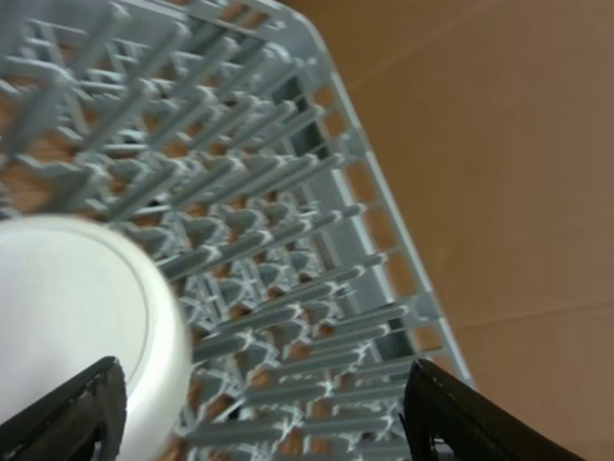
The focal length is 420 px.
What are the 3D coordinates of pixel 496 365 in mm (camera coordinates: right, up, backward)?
(255, -183, -589)

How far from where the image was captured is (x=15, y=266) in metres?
0.136

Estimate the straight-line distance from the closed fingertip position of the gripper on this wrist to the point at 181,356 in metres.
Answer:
0.071

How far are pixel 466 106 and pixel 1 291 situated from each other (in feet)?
1.764

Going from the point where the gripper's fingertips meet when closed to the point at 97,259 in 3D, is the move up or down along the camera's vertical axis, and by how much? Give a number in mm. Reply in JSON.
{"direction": "up", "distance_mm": 24}

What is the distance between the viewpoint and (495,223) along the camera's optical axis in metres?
0.553

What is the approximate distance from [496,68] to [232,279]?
1.355ft

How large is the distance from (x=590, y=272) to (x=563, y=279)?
1.10 inches

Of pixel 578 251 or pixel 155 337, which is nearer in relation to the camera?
pixel 155 337

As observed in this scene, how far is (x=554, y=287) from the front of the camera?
53.7 centimetres

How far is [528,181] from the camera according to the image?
20.69 inches

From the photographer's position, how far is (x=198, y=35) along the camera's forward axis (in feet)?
1.225

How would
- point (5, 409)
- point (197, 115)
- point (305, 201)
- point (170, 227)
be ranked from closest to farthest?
1. point (5, 409)
2. point (170, 227)
3. point (197, 115)
4. point (305, 201)

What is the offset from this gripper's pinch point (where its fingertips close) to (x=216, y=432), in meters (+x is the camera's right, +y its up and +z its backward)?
(-0.049, -0.096, -0.170)

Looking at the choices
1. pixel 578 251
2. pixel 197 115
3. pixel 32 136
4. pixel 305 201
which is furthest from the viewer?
pixel 578 251

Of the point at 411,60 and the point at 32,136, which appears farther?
the point at 411,60

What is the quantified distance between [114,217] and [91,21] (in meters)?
0.144

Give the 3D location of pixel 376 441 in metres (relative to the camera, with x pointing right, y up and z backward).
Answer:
(0.063, -0.195, -0.393)

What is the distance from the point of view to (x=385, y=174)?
1.998 feet

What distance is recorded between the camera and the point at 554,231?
1.721ft

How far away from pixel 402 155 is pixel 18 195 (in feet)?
1.575

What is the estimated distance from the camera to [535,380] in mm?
570

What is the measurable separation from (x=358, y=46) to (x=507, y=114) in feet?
0.701

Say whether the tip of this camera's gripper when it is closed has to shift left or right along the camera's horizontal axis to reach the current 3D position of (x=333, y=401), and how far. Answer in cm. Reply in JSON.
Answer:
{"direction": "right", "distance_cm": 3.3}

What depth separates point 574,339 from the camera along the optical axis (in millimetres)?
539

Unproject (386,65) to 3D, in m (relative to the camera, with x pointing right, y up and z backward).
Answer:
(0.106, 0.223, -0.574)

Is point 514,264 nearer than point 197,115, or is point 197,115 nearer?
point 197,115
